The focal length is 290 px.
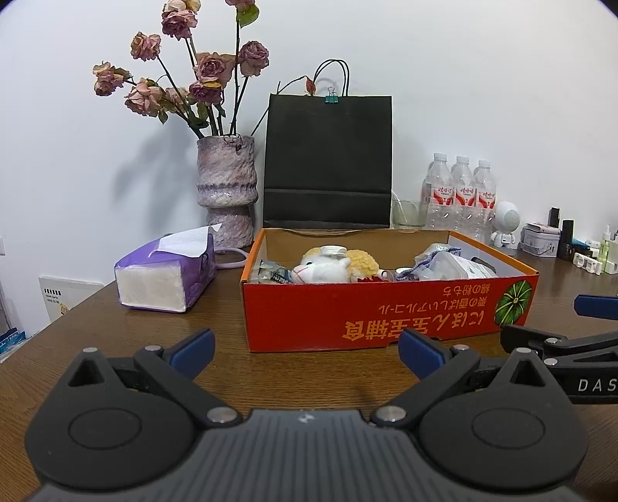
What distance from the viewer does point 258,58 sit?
42.3cm

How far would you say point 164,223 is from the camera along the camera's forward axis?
703 mm

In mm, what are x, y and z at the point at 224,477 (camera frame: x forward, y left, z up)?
(39, 15, -39)

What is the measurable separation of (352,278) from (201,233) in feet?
0.67

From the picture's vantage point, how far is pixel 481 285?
0.25 metres

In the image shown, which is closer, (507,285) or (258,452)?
(258,452)

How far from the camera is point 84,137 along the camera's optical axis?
636 millimetres

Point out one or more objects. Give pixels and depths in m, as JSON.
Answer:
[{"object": "box", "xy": [386, 309], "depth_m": 0.246}, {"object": "tissue pack", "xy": [166, 274], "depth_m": 0.305}, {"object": "black paper bag", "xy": [328, 163], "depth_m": 0.543}, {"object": "brown wooden table", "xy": [216, 309], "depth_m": 0.340}, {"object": "plush toy", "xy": [332, 267], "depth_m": 0.304}]

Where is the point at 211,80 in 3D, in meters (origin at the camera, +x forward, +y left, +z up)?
(0.408, 0.167, 0.310)

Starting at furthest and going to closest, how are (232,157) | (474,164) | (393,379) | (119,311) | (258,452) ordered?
(474,164) → (232,157) → (119,311) → (393,379) → (258,452)

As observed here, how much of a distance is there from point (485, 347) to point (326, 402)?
179mm

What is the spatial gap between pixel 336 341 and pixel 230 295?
18.3 centimetres

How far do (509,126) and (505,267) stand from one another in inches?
20.89

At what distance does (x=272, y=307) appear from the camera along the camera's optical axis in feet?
0.78

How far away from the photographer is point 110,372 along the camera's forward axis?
6.8 centimetres

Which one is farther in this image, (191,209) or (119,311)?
(191,209)

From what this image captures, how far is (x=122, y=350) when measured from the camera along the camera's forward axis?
0.24 meters

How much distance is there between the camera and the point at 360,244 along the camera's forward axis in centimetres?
46.2
